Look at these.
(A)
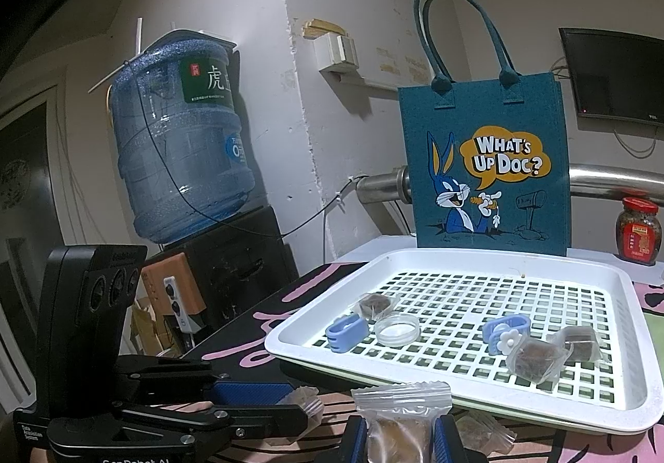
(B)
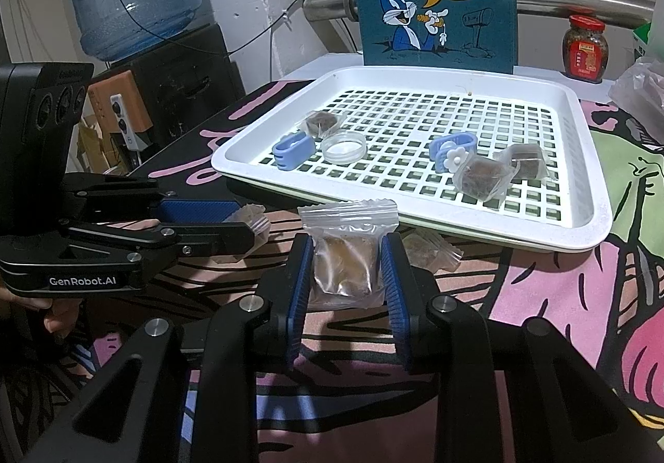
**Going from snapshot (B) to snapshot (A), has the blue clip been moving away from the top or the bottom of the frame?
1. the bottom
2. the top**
2

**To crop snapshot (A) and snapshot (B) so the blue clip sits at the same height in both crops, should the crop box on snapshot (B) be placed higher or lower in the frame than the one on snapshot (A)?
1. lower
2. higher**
2

